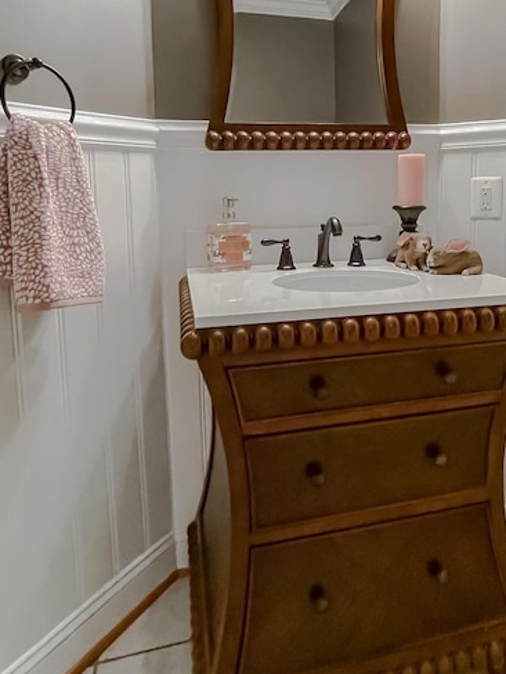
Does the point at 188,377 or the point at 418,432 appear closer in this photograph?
the point at 418,432

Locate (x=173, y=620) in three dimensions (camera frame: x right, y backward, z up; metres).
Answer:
(-0.20, -1.53, -0.71)

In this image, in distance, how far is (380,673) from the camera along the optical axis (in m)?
1.14

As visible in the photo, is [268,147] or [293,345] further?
[268,147]

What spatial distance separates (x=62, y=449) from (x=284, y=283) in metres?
0.62

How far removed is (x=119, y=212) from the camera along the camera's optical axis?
1.27 m

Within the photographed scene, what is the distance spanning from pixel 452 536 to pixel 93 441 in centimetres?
84

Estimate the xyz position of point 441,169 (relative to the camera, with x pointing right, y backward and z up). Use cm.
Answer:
(59, -146, 52)

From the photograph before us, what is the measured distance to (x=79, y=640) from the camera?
140cm

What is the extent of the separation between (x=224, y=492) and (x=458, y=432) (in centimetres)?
51

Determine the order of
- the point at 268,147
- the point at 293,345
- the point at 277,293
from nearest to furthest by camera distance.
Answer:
the point at 293,345 → the point at 277,293 → the point at 268,147

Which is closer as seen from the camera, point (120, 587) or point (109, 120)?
point (109, 120)

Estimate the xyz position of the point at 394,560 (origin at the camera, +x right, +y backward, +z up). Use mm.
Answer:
(293, -1112, -433)

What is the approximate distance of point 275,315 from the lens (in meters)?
0.88

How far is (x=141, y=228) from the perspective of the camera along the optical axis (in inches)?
53.0

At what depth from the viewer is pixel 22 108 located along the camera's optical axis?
996 millimetres

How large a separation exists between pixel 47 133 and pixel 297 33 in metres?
0.76

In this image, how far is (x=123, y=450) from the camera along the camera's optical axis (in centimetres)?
144

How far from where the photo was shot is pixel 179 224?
1419 mm

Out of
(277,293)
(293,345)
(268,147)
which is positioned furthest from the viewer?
(268,147)

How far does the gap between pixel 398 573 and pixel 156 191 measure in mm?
1072

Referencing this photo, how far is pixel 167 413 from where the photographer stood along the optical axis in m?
1.57

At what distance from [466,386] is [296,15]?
1060mm
